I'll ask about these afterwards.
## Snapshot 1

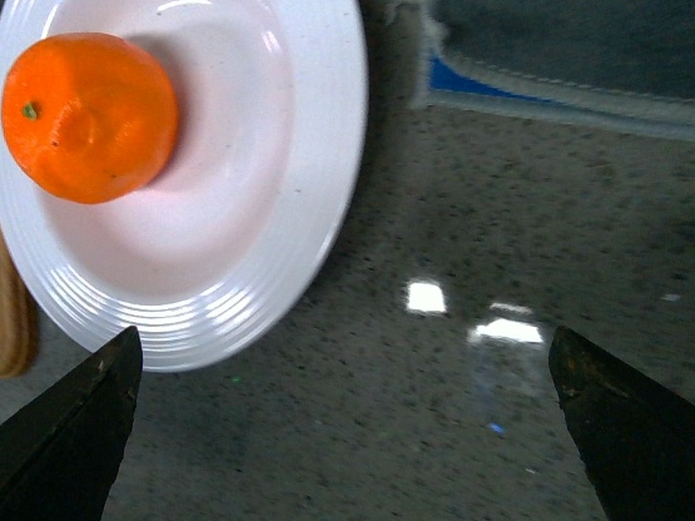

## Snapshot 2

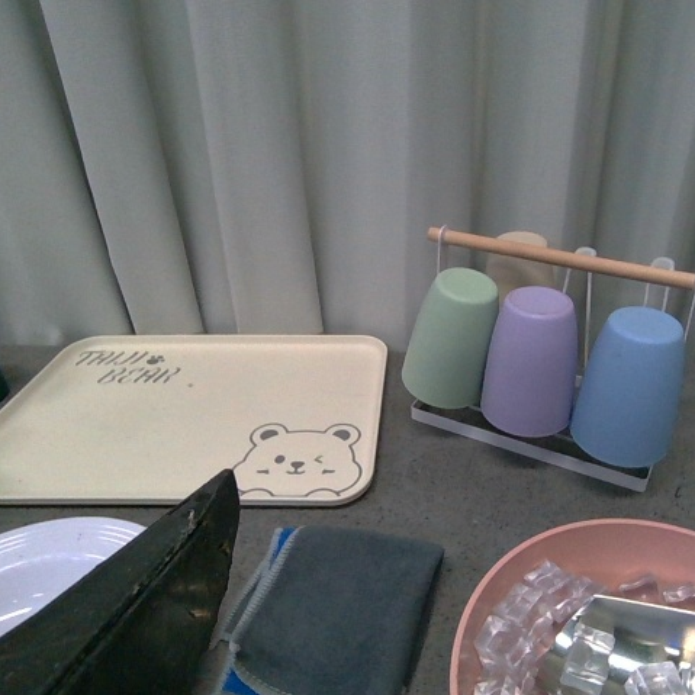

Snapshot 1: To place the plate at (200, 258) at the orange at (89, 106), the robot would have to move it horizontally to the left in the image.
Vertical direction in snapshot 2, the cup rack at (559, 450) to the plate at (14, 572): down.
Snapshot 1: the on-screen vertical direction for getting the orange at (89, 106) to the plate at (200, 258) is down
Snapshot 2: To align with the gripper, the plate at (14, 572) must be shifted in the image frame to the right.
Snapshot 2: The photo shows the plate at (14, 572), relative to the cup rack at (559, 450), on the left.
